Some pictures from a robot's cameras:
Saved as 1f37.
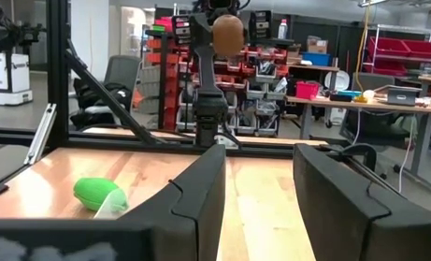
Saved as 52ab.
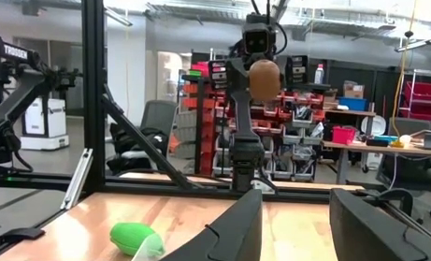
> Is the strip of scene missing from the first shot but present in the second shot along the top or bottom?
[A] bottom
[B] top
B
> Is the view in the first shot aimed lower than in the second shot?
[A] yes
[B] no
A
